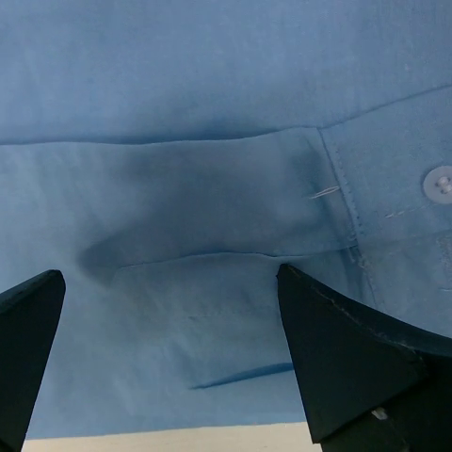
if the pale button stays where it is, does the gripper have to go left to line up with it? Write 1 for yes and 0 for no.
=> 0
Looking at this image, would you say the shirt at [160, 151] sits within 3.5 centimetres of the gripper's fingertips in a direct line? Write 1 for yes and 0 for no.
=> 0
